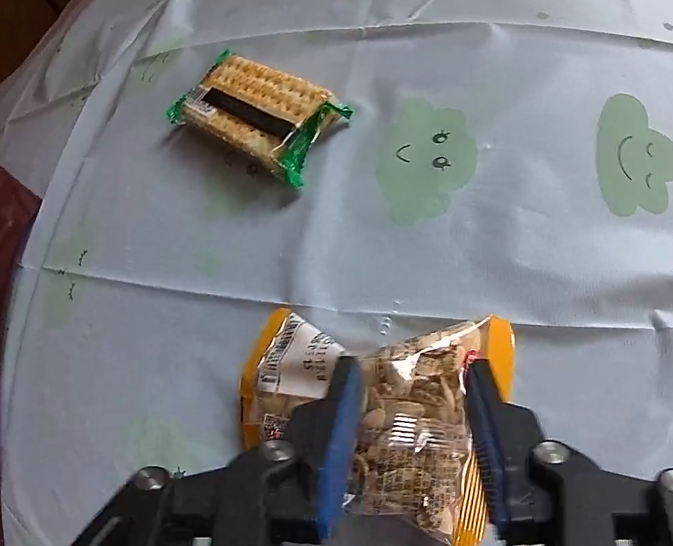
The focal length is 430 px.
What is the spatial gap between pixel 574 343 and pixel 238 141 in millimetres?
173

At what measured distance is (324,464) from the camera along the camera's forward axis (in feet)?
0.25

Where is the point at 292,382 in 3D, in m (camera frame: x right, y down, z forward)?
(-0.015, 0.036, 0.138)

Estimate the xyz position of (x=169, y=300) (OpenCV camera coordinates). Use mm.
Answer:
(-81, 14, 196)

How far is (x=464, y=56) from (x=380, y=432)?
0.610ft

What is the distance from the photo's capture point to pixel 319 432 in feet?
0.28

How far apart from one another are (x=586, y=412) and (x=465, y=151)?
0.12 metres

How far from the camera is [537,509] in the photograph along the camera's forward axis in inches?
2.37

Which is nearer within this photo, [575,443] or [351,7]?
[575,443]

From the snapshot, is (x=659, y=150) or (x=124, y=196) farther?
(x=124, y=196)

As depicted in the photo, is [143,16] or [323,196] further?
[143,16]

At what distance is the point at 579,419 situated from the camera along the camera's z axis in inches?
4.91

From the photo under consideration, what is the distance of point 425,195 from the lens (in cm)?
17.4

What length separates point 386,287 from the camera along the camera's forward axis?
0.17 m

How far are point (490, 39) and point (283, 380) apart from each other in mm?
198

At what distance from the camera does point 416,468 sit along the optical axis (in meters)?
0.12

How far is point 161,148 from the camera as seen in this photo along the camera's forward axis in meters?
0.24
